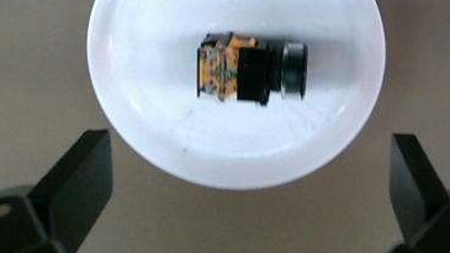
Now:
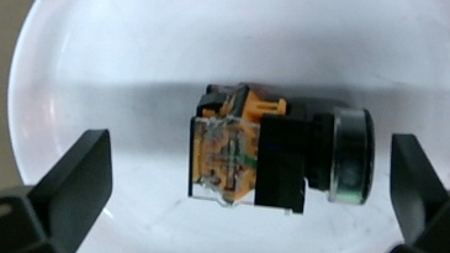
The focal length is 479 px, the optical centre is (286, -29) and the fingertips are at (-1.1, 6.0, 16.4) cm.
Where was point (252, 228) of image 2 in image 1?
[237, 127]
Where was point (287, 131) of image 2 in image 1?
[255, 56]
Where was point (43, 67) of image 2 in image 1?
[106, 24]
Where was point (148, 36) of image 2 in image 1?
[169, 3]
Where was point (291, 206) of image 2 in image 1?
[259, 99]
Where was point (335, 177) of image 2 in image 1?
[284, 82]
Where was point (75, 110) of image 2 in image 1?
[125, 52]
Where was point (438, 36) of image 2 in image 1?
out of view
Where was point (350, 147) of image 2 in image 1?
[293, 65]
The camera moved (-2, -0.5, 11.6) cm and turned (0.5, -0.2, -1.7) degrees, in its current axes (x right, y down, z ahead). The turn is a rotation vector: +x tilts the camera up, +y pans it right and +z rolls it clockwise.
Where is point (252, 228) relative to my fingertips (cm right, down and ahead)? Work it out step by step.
In image 1: (237, 127)
Lens distortion: small
Without the rotation = (237, 127) rotated by (-0.5, 0.2, 1.7) degrees = (234, 130)
Parallax in y = 130 - 228 = -98 px
Pixels from centre = 130 - (-29) = 159 px
Depth = (focal length * move down - pixels from centre * move ahead) / parallax = (479 * (-0.5) - 159 * 11.6) / (-98) = (-239.5 - 1844.4) / (-98) = -2083.9 / (-98) = 21.3 cm
Right of the camera = (x - centre x) * depth / focal length = (252 - 286) * 21.3 / 479 = -1.5 cm
Down from the camera = (y - centre y) * depth / focal length = (228 - (-29)) * 21.3 / 479 = 11.4 cm
Offset = (right, down, depth) - fingertips = (-1.5, 11.4, 21.3) - (-1.1, 6.0, 16.4) = (-0.4, 5.4, 4.9) cm
Is that point where the fingertips would close? no
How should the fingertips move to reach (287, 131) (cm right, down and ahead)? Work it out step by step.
In image 1: (255, 56)
Lens distortion: small
Without the rotation = (255, 56) rotated by (-0.5, 0.2, 1.7) degrees = (254, 59)
Parallax in y = 59 - 131 = -72 px
Pixels from centre = 59 - (-29) = 88 px
Depth = (focal length * move down - pixels from centre * move ahead) / parallax = (479 * (-0.5) - 88 * 11.6) / (-72) = (-239.5 - 1020.8) / (-72) = -1260.3 / (-72) = 17.5 cm
Right of the camera = (x - centre x) * depth / focal length = (287 - 286) * 17.5 / 479 = 0.0 cm
Down from the camera = (y - centre y) * depth / focal length = (131 - (-29)) * 17.5 / 479 = 5.8 cm
Offset = (right, down, depth) - fingertips = (0.0, 5.8, 17.5) - (-1.1, 6.0, 16.4) = (1.1, -0.2, 1.1) cm
Is that point where the fingertips would close? maybe
